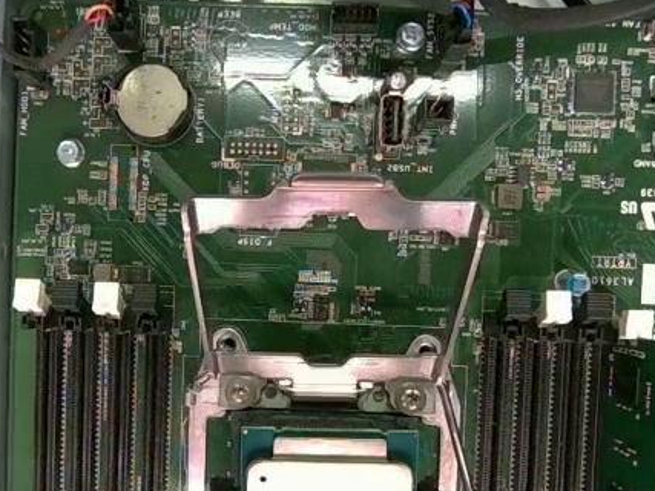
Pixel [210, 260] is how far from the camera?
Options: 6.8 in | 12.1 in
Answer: 6.8 in
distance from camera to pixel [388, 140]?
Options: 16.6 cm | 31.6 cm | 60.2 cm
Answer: 16.6 cm
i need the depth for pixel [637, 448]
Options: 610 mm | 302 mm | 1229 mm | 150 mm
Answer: 150 mm
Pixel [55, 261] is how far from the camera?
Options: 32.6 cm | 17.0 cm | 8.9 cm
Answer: 17.0 cm
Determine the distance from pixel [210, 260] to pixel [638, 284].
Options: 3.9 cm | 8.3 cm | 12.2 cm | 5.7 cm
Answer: 12.2 cm
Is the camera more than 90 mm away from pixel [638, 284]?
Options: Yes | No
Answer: Yes
